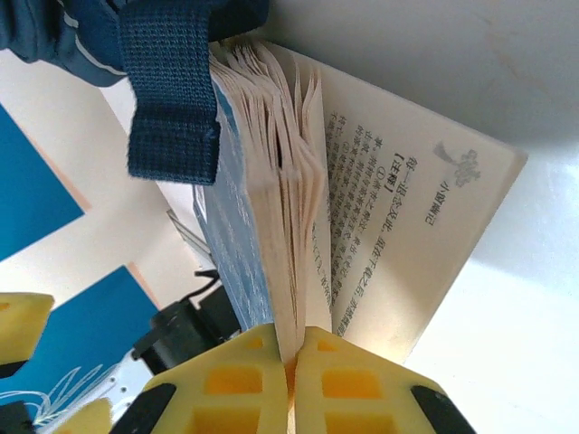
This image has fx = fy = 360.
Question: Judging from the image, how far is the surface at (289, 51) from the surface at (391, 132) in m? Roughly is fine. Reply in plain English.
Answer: The distance is about 0.05 m.

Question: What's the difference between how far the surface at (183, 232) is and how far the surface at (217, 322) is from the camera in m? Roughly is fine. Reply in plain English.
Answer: It's 0.26 m farther away.

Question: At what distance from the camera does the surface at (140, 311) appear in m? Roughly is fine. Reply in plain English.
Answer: 0.74 m, roughly.

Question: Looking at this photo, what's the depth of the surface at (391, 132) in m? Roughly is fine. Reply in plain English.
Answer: Maybe 0.09 m.

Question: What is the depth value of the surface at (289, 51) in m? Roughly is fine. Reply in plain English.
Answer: Its depth is about 0.12 m.

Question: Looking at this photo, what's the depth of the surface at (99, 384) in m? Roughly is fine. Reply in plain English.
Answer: Maybe 0.42 m.

